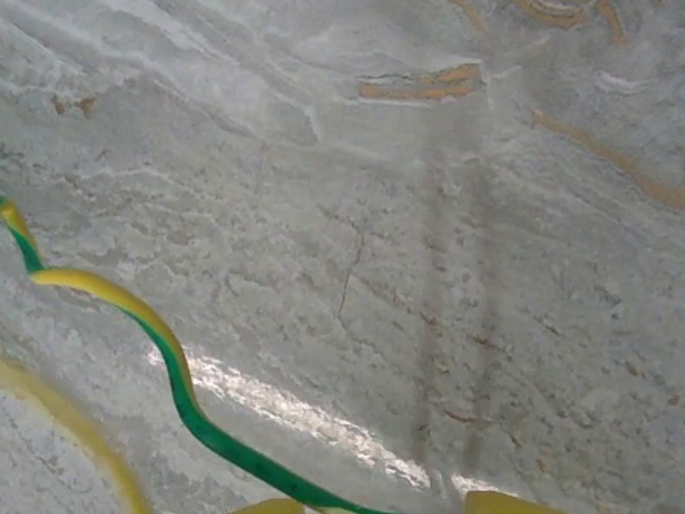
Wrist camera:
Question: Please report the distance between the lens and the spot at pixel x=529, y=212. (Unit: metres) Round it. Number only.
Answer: 0.11

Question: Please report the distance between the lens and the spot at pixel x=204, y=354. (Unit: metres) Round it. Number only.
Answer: 0.14

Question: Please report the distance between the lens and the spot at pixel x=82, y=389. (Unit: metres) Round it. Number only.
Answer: 0.15

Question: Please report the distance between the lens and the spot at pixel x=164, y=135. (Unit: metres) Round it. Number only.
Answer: 0.14

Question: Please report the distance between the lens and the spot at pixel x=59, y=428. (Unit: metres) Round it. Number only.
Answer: 0.15

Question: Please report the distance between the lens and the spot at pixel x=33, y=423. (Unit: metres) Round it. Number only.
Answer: 0.16

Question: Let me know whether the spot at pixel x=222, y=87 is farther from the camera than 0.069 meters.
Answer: Yes

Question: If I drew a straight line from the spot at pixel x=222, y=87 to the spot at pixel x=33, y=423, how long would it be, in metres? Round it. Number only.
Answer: 0.10

